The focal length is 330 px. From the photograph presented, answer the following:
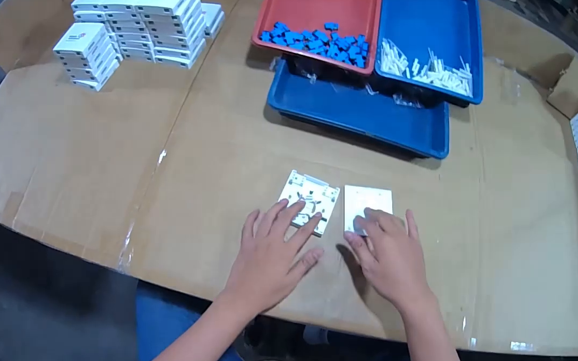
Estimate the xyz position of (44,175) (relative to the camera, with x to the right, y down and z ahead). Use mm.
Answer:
(-473, -23, 518)

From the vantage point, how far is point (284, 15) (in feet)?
2.061

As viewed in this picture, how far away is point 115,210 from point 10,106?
42.3 cm

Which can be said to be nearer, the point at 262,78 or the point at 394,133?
the point at 394,133

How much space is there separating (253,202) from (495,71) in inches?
29.66

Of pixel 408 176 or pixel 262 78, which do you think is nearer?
pixel 408 176

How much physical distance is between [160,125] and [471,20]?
736 mm

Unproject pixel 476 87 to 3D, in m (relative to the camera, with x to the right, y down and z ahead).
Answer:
(0.401, -0.204, 0.608)

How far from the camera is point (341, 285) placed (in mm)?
502

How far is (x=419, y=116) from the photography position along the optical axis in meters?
0.636

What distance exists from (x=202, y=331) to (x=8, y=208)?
47.5 cm

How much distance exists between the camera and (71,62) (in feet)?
1.827

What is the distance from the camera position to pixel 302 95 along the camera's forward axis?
63.8cm

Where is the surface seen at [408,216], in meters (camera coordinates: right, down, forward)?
(0.193, 0.055, 0.509)

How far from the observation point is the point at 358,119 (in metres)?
0.606

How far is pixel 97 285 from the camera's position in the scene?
1.055m

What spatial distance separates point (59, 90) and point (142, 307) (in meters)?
0.519

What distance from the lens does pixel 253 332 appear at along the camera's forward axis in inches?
40.56

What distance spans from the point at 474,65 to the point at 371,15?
251 mm

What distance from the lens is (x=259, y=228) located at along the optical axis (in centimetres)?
50.0
